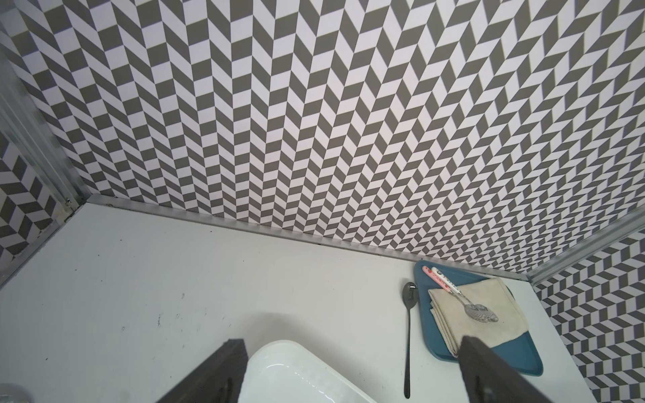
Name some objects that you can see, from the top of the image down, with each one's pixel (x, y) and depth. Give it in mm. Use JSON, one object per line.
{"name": "silver spoon", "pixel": [410, 295], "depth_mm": 508}
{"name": "beige cloth", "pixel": [452, 320], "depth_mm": 495}
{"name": "blue tray", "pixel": [521, 353], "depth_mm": 527}
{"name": "white plastic tray", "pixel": [283, 371], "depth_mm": 363}

